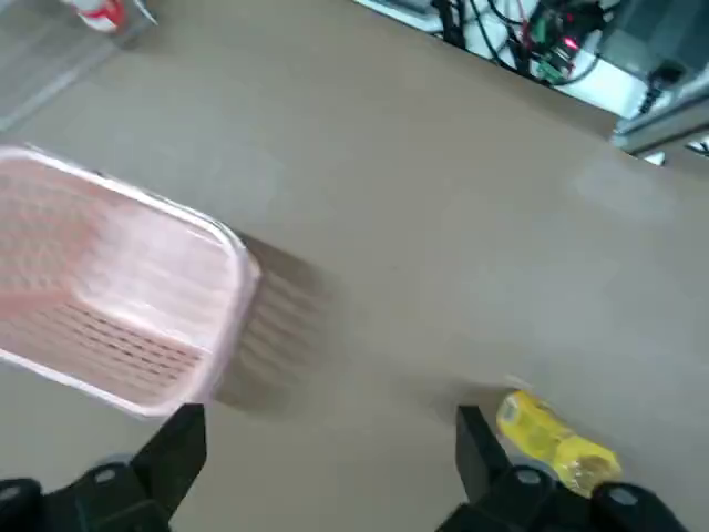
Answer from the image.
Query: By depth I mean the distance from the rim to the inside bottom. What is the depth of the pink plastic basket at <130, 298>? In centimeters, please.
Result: 16.9 centimetres.
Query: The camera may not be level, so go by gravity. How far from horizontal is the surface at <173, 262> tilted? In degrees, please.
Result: 1 degree.
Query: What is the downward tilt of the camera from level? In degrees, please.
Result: 89 degrees.
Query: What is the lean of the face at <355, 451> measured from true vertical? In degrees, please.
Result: 90 degrees.
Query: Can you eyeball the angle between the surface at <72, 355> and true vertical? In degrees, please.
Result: 3 degrees.
